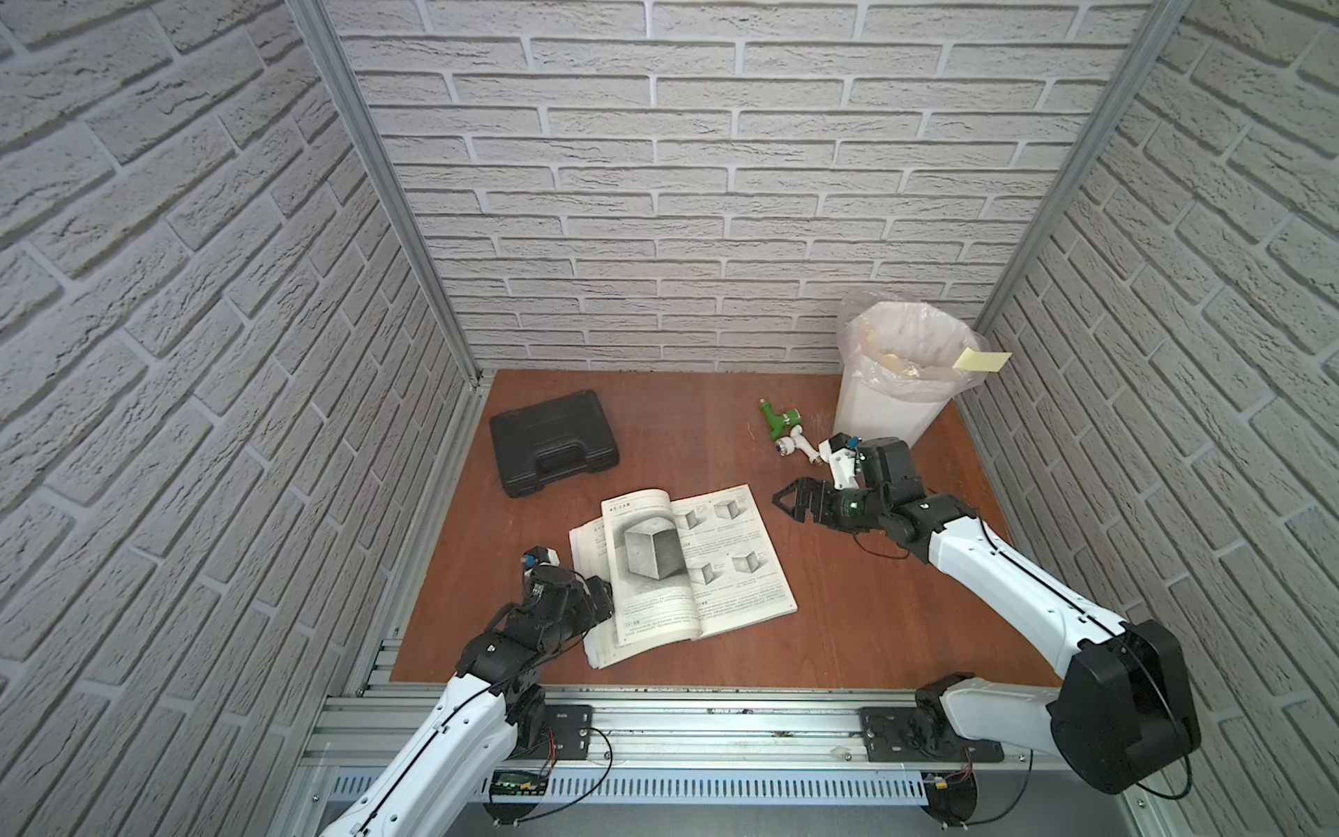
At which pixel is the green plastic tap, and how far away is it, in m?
(781, 425), 1.113 m
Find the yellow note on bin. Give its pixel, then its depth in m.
(972, 361), 0.878 m
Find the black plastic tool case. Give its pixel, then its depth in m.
(538, 446), 1.021 m
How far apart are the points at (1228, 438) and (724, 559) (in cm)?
70.8
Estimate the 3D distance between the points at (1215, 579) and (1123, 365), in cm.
31.9
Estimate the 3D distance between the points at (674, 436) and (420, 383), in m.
0.539
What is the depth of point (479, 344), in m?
1.201
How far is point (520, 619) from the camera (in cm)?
64.6
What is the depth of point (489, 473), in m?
1.046
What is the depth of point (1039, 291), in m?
0.977
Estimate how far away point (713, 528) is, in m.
0.964
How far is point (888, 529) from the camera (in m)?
0.636
